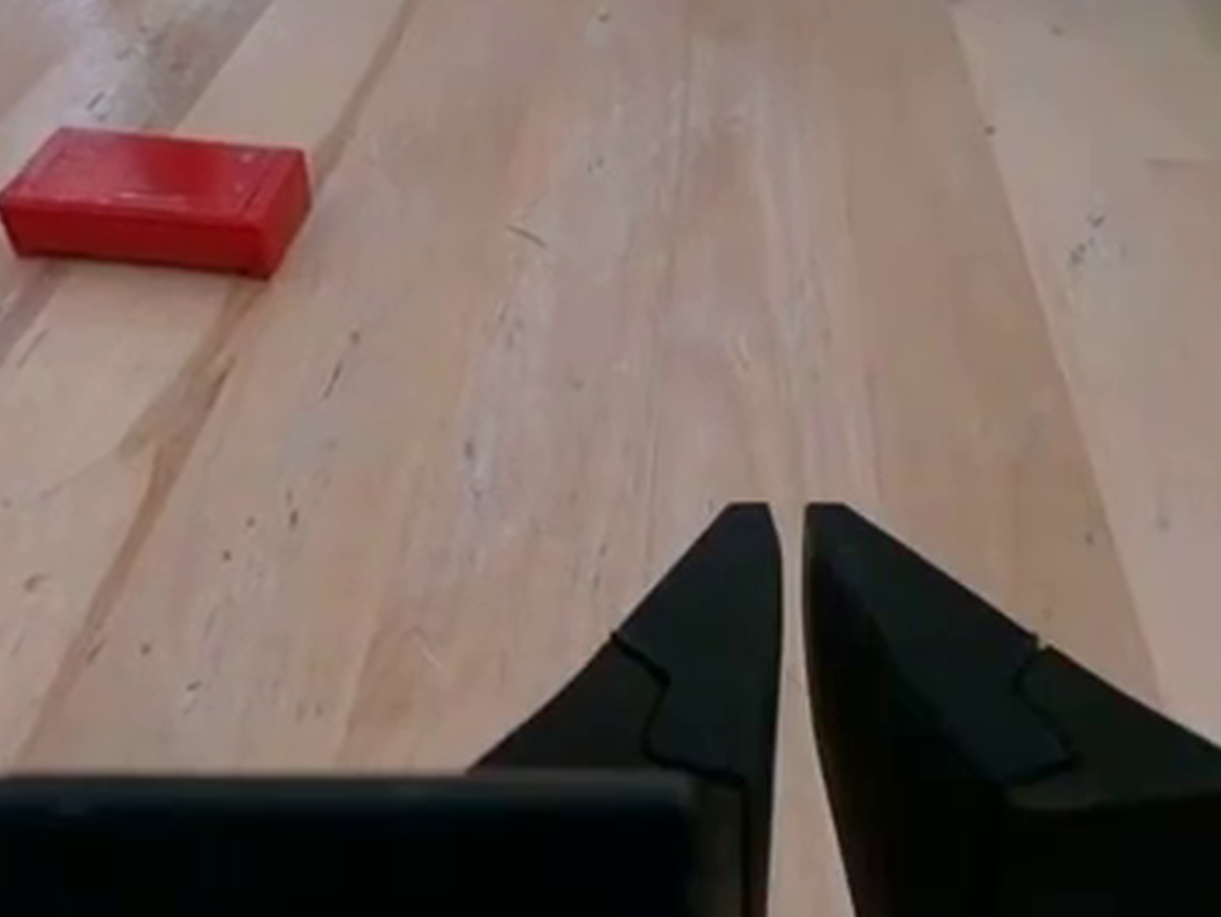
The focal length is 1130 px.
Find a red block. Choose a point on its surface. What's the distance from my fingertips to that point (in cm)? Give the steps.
Where the fingertips would meet: at (790, 546), depth ~ 10.9 cm
Red block: at (122, 195), depth ~ 26.0 cm
Forward = object depth - fingertip depth = 26.0 - 10.9 = 15.1 cm
Right of the fingertips ~ -14.0 cm
Down from the fingertips ~ -5.5 cm
Total distance = sqrt(forward**2 + right**2 + down**2) = sqrt(15.1**2 + (-14.0)**2 + (-5.5)**2) = 21.3 cm
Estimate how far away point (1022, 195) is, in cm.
32.4
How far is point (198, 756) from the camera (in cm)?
17.9
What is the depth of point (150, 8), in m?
0.365
